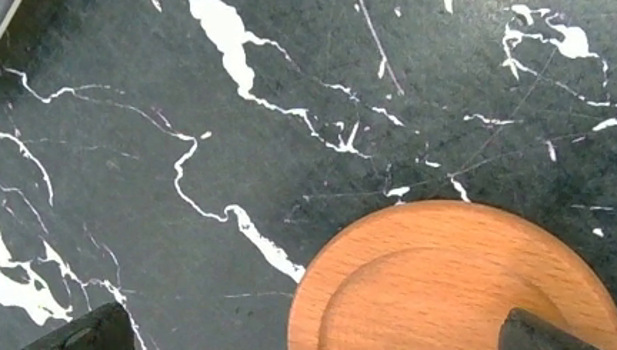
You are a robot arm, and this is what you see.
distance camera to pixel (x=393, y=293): 15.7 centimetres.
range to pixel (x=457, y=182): 15.1 centimetres.
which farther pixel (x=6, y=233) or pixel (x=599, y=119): Pixel (x=6, y=233).
